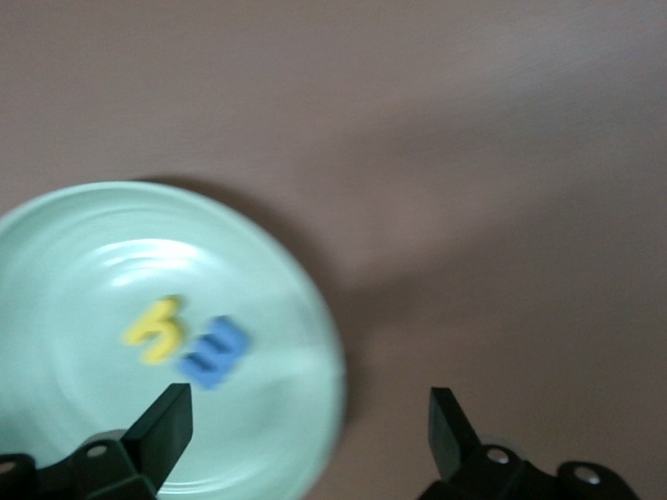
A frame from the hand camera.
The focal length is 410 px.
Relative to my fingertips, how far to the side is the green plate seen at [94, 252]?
Left 0.116 m.
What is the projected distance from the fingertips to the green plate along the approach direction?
Around 0.050 m.
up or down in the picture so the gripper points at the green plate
Up.
